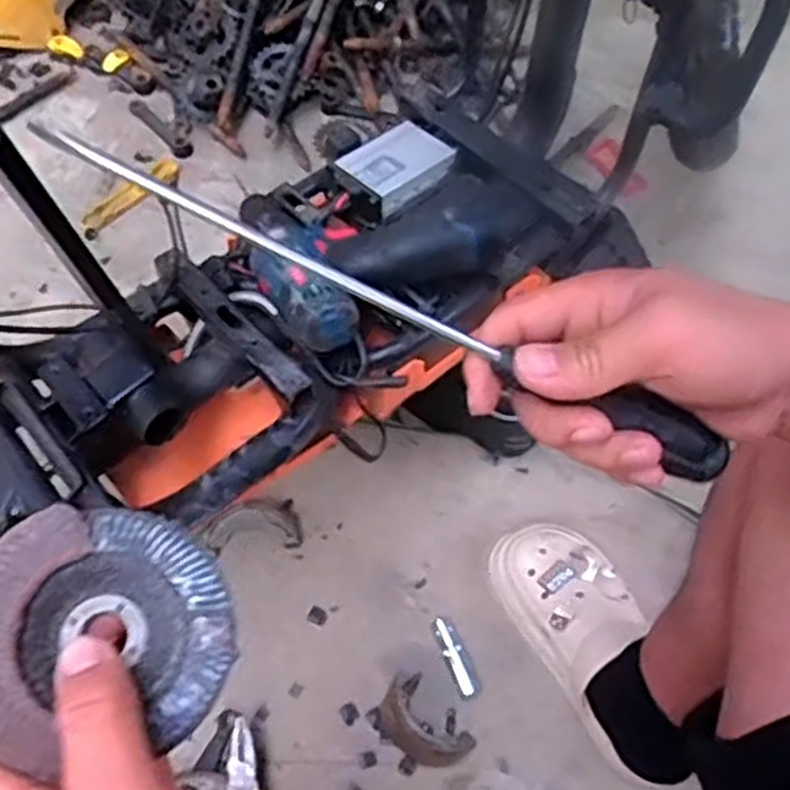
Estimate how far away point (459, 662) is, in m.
0.837
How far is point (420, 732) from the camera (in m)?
0.805
